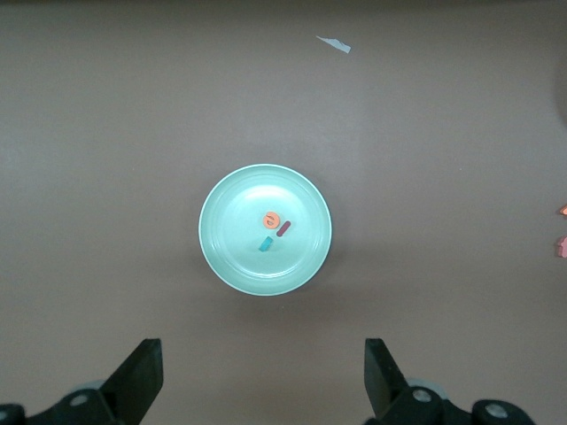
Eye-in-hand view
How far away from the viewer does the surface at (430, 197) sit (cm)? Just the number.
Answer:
53
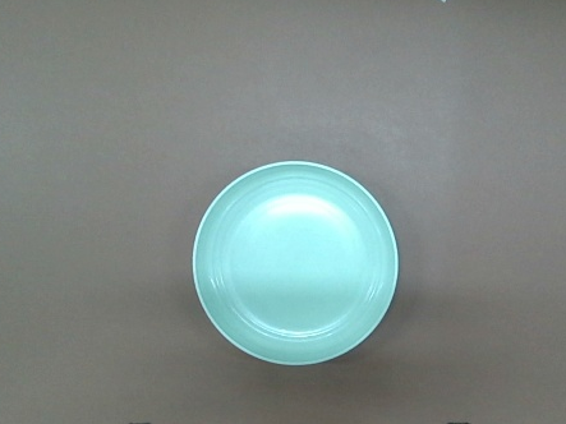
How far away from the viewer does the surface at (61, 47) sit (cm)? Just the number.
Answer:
53
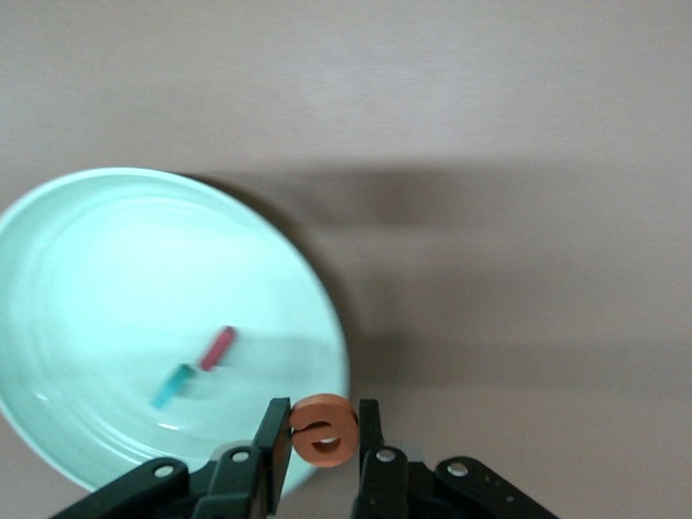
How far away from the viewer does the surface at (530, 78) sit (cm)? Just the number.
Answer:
18
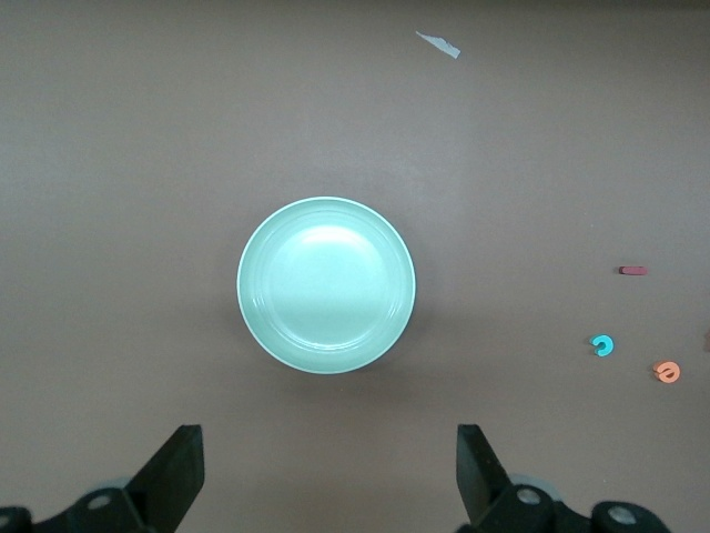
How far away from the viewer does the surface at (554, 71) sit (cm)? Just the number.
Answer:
48
